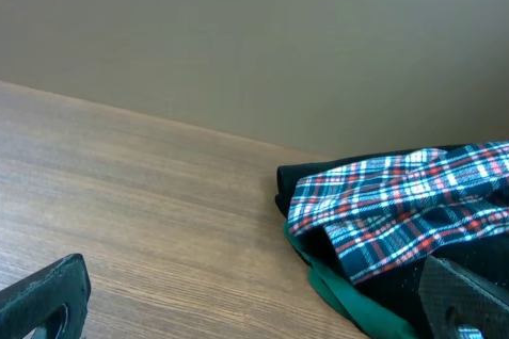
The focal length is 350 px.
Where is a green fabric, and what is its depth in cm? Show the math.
Location: (360, 312)
Opposite edges: (331, 305), (348, 283)
Apparent span = √((348 − 331)² + (305 − 283)²) = 28 px
Actual span ≈ 2.6 cm
Depth = focal length × actual span ÷ apparent span = 350 × 2.6 ÷ 28 = 32.5 cm
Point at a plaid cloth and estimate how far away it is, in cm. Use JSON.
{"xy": [396, 206], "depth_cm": 32.0}
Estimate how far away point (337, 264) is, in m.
0.334
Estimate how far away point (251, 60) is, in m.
0.572
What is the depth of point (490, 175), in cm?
31.5
